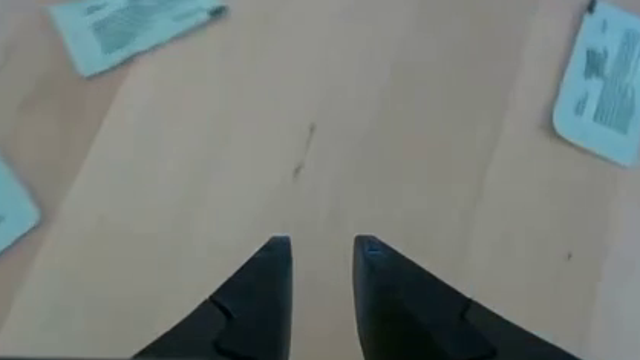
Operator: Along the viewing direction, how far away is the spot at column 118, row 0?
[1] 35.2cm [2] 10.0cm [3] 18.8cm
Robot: [3] 18.8cm
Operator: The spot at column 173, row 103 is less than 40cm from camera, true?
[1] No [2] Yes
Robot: [2] Yes
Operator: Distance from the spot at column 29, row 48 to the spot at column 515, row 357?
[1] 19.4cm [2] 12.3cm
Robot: [1] 19.4cm
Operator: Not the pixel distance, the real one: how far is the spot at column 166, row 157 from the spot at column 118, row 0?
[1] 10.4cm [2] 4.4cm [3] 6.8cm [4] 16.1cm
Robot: [3] 6.8cm
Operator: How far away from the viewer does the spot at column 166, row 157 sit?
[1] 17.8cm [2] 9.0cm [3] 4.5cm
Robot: [1] 17.8cm
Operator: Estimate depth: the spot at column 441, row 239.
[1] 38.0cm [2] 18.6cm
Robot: [2] 18.6cm
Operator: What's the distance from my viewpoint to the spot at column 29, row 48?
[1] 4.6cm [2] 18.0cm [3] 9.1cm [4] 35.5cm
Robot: [2] 18.0cm
